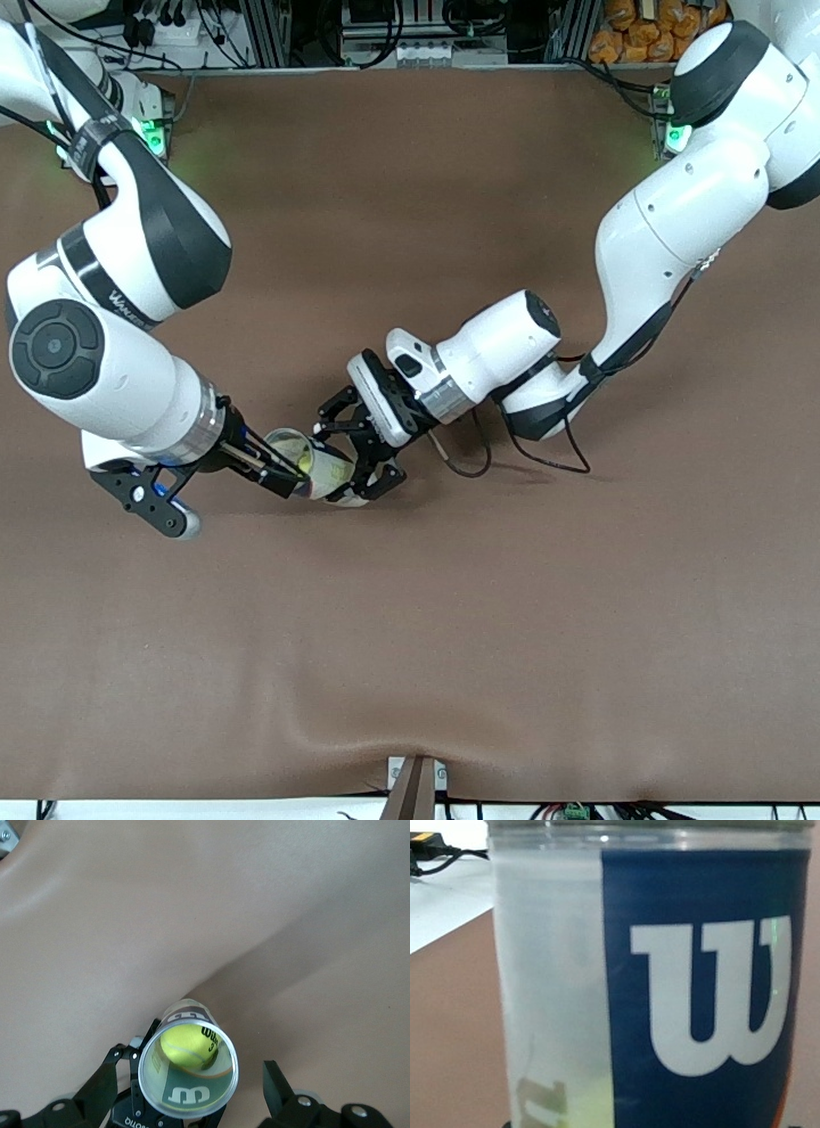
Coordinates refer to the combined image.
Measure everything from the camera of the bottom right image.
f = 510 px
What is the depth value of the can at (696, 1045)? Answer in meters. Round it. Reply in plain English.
Measured from the camera, the can at (696, 1045) is 0.09 meters away.

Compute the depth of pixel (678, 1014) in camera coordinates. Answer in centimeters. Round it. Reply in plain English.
Along the camera's viewing axis, pixel (678, 1014) is 9 centimeters out.

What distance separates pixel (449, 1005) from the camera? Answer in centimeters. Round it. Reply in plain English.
The camera sees pixel (449, 1005) at a depth of 45 centimeters.

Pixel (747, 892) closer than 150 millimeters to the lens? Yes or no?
yes

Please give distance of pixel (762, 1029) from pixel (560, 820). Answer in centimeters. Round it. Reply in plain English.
As the crow flies, pixel (762, 1029) to pixel (560, 820) is 5 centimeters.

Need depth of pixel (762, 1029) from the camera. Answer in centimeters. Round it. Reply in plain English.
From where the picture was taken, pixel (762, 1029) is about 10 centimeters away.

